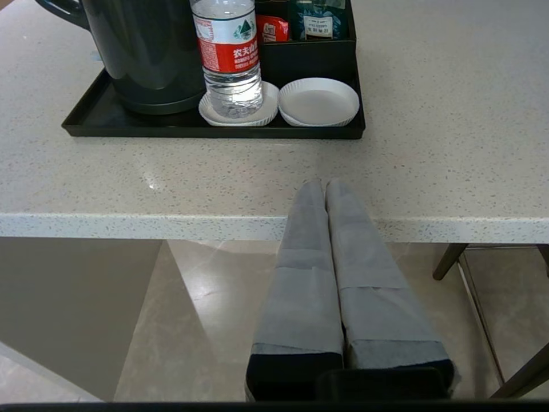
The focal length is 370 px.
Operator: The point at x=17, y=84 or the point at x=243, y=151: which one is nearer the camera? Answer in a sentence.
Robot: The closer one is the point at x=243, y=151.
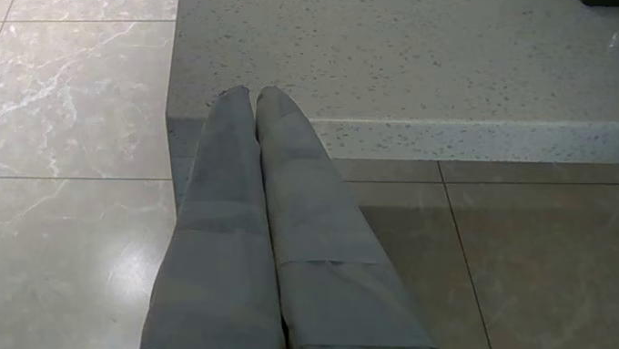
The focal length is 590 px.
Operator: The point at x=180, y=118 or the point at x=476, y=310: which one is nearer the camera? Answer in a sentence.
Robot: The closer one is the point at x=180, y=118.
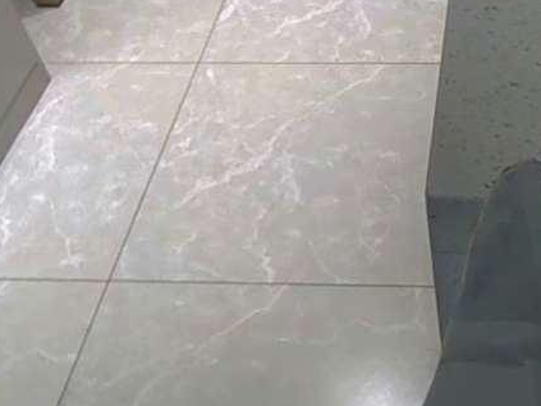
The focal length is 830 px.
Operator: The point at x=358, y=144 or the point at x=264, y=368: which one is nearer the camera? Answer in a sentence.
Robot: The closer one is the point at x=264, y=368.
